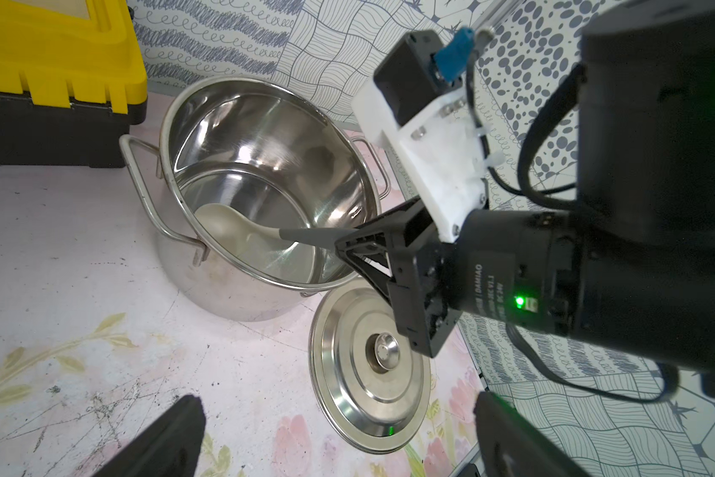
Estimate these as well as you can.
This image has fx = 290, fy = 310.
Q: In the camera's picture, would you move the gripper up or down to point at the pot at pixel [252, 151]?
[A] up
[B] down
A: [A] up
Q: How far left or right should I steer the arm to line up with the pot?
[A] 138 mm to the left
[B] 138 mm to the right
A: [A] 138 mm to the left
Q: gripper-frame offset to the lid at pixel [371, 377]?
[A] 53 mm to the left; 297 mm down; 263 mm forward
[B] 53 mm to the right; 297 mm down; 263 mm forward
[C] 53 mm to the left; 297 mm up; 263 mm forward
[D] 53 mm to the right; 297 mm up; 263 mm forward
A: [B] 53 mm to the right; 297 mm down; 263 mm forward
